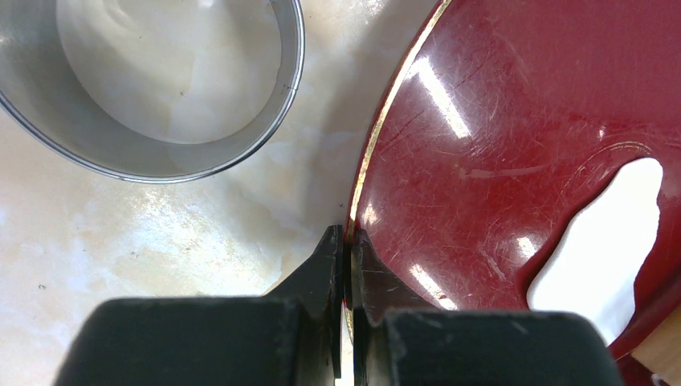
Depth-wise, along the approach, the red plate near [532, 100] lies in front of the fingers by 4.4 centimetres.
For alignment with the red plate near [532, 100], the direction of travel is right.
